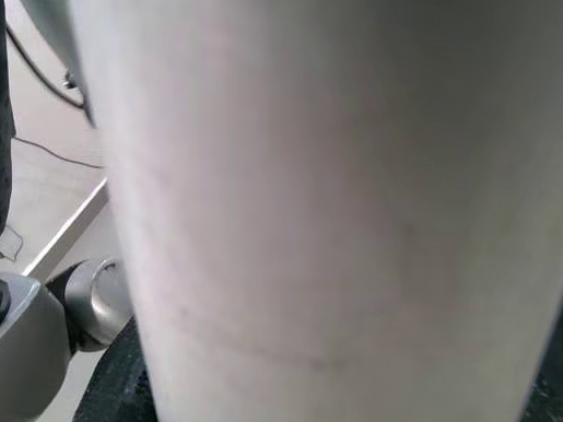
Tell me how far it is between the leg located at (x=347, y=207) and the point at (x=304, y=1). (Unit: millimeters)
20
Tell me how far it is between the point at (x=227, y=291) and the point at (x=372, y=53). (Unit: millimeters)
31
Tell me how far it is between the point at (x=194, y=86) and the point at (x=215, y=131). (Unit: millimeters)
5
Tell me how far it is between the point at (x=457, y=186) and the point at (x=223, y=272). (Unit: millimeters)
27
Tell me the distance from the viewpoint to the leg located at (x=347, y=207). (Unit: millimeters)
46
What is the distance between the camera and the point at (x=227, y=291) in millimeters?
53
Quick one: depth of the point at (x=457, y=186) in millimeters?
45
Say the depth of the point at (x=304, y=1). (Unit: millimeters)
40
